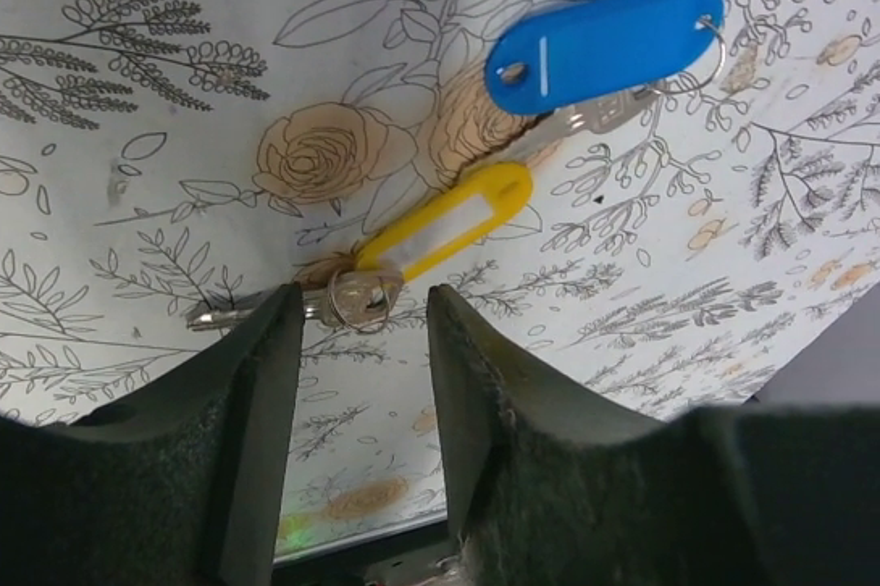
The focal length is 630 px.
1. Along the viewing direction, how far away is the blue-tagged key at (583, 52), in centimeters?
12.3
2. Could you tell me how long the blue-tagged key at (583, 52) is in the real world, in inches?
1.9
